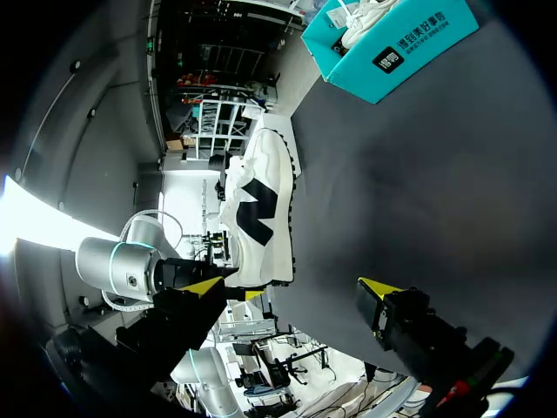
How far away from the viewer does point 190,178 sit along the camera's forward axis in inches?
175.43

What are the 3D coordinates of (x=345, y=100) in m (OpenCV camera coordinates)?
(0.161, -0.341, 0.456)

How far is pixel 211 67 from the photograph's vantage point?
3.28 metres

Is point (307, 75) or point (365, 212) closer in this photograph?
point (365, 212)

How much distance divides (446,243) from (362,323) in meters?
0.32

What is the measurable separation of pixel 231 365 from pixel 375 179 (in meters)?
5.81

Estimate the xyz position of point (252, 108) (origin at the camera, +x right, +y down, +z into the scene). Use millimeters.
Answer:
(-777, -2119, 3170)

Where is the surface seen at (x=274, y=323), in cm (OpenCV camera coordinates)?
(-22.0, 141.4, 206.0)

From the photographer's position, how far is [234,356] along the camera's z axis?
3836mm

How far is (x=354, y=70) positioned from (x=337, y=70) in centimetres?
3.7

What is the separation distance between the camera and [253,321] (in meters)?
1.99

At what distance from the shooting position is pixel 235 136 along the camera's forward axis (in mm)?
4052

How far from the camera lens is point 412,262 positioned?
0.30 metres

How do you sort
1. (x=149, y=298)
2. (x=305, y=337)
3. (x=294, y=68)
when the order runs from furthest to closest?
(x=294, y=68) → (x=305, y=337) → (x=149, y=298)

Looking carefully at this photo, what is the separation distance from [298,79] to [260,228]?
2787 millimetres

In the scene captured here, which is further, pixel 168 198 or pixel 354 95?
pixel 168 198

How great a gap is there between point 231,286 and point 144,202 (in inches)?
210.59

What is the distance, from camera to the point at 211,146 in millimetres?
4295

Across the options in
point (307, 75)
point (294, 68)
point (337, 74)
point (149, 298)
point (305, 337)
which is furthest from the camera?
point (294, 68)

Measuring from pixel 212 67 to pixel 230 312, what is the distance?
6.36 meters

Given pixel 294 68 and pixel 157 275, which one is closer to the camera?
pixel 157 275

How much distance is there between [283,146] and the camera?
11.88 inches

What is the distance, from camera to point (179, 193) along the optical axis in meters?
4.30
